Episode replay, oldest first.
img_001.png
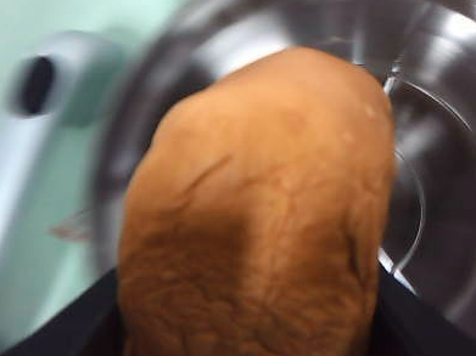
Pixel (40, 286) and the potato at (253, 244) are 6.6 inches apart.
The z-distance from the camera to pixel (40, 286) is 8.8 inches.
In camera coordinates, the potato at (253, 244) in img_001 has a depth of 3.2 inches.
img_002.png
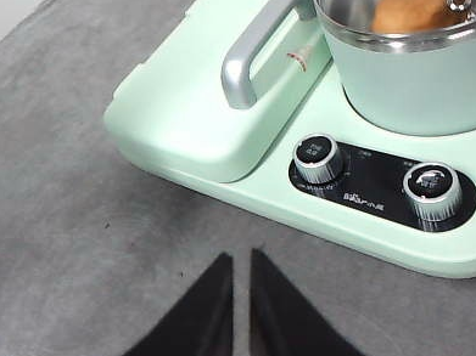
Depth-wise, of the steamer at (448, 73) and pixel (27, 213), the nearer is the steamer at (448, 73).
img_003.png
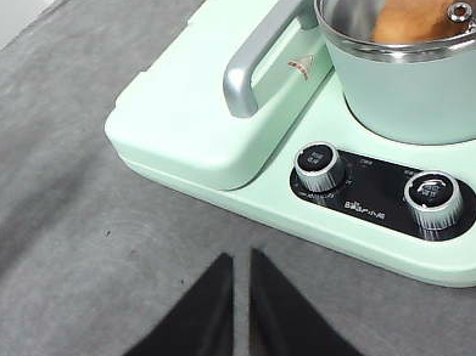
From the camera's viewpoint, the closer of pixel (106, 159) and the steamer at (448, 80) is the steamer at (448, 80).
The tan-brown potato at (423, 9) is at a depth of 14.1 inches.
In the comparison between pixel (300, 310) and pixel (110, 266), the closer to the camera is pixel (300, 310).
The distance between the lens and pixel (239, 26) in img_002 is 19.7 inches.
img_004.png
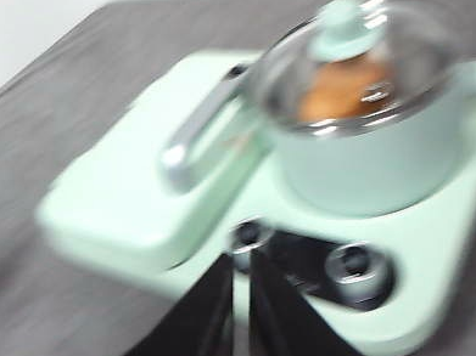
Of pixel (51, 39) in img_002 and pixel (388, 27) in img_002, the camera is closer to pixel (388, 27) in img_002.
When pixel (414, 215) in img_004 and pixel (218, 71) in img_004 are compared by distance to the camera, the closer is pixel (414, 215) in img_004.
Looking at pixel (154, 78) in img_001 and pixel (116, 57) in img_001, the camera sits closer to pixel (154, 78) in img_001.
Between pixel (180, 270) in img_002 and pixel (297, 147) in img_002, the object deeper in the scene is pixel (180, 270) in img_002.
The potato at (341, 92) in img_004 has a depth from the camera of 15.3 inches.
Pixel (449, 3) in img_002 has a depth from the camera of 12.8 inches.
